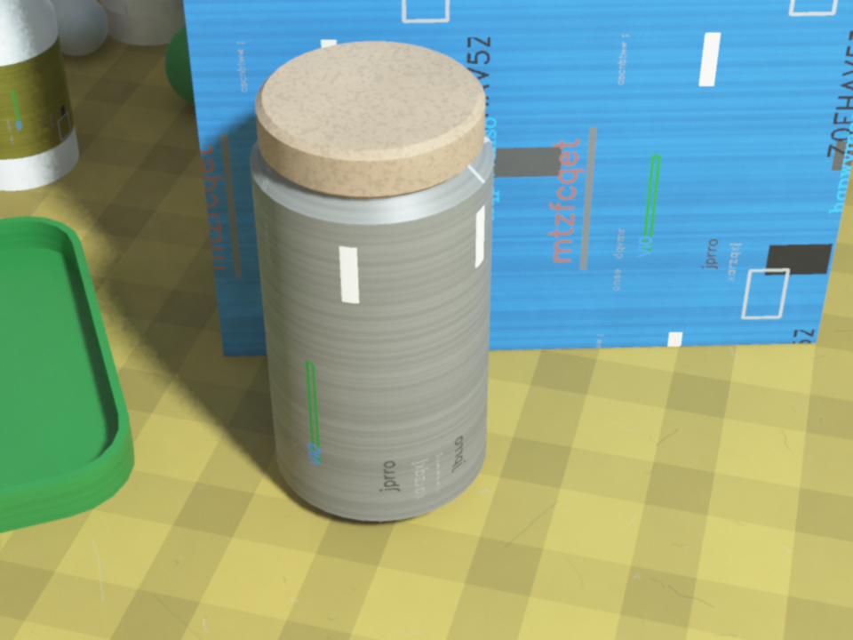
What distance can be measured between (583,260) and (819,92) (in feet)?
0.315

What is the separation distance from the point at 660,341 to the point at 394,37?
154mm

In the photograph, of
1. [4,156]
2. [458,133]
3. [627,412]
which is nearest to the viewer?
[458,133]

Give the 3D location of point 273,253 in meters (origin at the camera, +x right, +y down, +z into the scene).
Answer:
(-0.043, -0.019, 0.427)

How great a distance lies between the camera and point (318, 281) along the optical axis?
41.9cm

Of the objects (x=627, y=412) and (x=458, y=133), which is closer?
(x=458, y=133)

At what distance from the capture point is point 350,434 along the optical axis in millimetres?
451

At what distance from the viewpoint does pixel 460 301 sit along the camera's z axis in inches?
17.05

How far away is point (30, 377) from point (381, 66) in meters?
0.186

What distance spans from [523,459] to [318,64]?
15.2cm

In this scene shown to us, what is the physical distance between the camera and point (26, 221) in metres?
0.586

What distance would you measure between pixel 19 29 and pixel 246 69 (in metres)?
0.160

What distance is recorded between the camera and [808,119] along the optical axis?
490 mm

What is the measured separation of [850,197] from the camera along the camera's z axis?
623 mm

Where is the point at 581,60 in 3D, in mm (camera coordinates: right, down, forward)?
(48, -81, 475)

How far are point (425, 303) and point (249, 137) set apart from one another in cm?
10.1

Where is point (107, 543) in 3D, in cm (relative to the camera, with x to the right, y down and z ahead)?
(-9.9, 6.9, 47.4)

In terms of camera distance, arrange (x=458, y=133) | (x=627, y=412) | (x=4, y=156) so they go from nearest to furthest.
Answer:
(x=458, y=133)
(x=627, y=412)
(x=4, y=156)

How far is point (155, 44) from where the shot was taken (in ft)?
2.388

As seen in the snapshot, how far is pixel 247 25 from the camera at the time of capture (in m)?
0.464

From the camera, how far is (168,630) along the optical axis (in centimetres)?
44.7

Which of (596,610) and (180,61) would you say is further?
(180,61)

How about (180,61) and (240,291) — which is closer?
(240,291)
